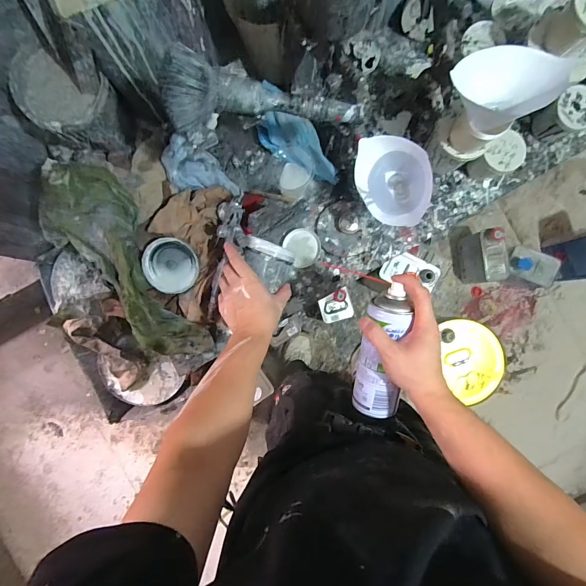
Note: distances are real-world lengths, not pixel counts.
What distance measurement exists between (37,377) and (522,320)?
1845 mm

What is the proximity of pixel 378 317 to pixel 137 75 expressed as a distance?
19.64 inches

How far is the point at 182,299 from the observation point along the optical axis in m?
0.64

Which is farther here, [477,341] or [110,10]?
[477,341]

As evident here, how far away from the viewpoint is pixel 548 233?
4.185ft

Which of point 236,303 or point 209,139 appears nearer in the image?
point 209,139

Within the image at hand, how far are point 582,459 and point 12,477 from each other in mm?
2151

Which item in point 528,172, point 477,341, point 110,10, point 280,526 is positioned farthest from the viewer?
point 477,341

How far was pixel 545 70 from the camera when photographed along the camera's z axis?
46.4cm

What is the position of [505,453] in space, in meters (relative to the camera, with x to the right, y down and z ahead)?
(0.221, 0.168, 0.358)

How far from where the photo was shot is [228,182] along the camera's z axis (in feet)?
2.10

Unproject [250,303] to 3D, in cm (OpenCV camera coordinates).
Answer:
(-6.4, 1.8, 53.6)

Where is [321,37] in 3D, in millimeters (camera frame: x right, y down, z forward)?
(35, -306, 444)

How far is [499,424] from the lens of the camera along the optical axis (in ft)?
4.18

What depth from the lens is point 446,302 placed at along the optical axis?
1310 mm

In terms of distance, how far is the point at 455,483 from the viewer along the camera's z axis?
380 mm

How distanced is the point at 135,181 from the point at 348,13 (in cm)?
40.3

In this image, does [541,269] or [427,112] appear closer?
[427,112]

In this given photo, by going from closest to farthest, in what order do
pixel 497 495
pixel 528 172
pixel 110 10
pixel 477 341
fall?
1. pixel 497 495
2. pixel 110 10
3. pixel 528 172
4. pixel 477 341

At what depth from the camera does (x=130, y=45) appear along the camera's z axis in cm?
49.7

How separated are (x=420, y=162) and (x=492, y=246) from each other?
0.74m

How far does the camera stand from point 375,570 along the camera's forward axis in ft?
0.68

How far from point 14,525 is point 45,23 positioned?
1.70m
